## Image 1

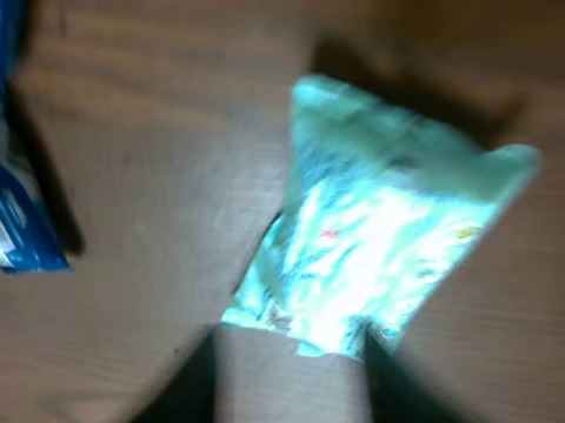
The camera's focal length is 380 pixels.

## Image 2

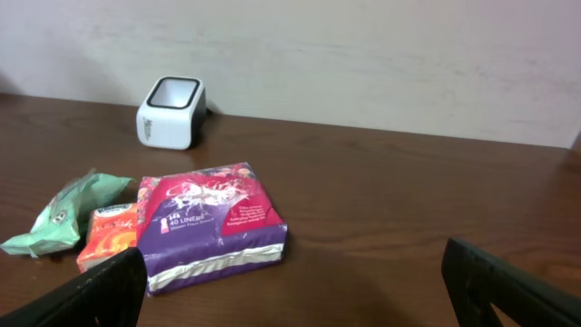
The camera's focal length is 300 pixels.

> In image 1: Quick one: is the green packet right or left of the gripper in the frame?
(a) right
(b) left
(a)
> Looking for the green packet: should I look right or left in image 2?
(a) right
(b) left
(b)
